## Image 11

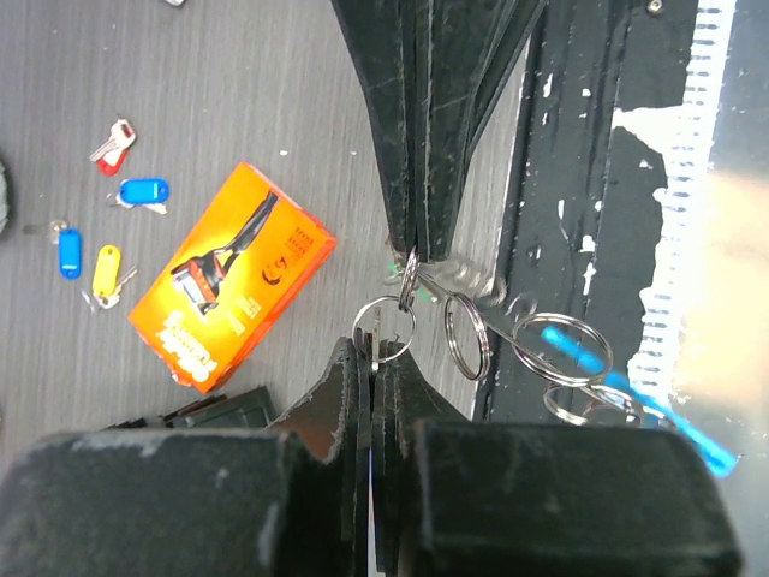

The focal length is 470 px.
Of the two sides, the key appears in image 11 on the left.
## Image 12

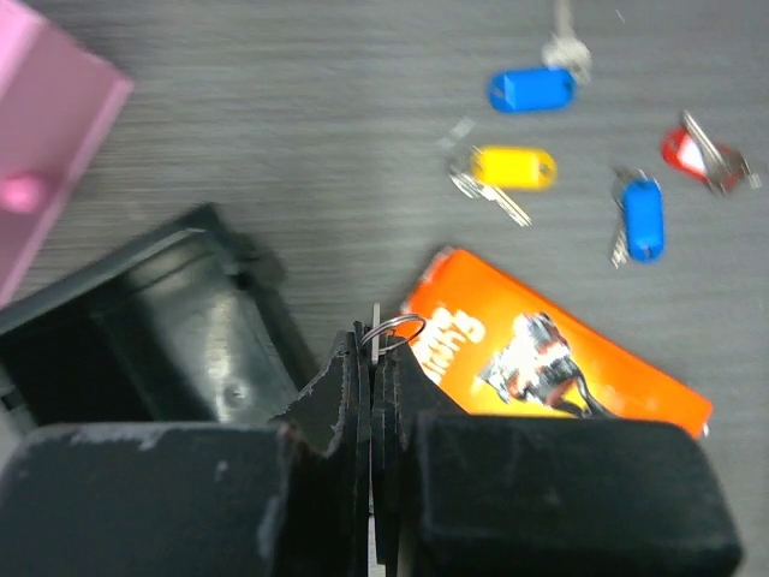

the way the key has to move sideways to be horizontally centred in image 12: left.
